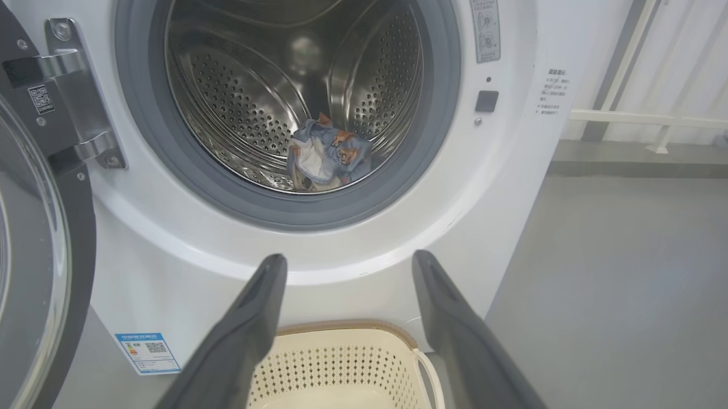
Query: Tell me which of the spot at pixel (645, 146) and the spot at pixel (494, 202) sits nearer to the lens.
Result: Going with the spot at pixel (494, 202).
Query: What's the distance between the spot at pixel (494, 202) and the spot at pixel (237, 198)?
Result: That's roughly 11.9 inches.
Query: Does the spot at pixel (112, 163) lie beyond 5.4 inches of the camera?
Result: yes
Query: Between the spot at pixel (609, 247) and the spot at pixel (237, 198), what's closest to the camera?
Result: The spot at pixel (237, 198) is nearer.
